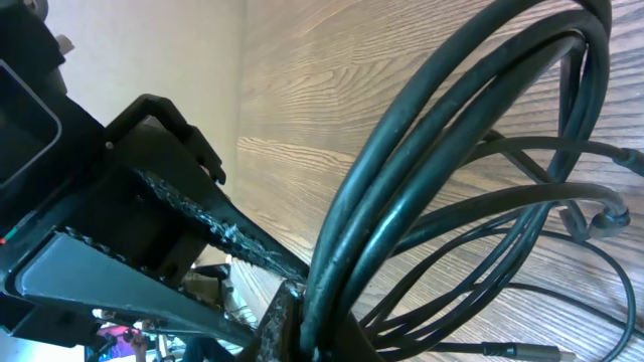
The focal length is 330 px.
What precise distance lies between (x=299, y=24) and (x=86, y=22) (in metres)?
0.490

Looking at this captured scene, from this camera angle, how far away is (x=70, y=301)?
97 mm

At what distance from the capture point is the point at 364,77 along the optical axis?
44.1cm

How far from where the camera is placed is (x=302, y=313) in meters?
0.073

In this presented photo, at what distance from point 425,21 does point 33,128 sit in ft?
1.188

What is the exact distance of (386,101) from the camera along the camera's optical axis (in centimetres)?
40.3

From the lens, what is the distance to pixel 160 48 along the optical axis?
797 millimetres

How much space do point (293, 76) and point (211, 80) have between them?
34.7 centimetres

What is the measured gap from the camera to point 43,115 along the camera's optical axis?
9.7 centimetres

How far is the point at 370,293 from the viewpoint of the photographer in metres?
0.418

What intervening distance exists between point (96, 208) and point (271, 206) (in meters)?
0.596

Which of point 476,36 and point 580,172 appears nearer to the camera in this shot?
point 476,36

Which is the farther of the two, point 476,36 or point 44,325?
point 44,325

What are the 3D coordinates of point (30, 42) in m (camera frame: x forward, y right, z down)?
(0.084, -0.075, -0.036)

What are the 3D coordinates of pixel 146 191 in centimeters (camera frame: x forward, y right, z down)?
(13.0, -6.9, 0.5)

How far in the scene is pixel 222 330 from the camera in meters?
0.099

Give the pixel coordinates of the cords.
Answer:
(454, 131)
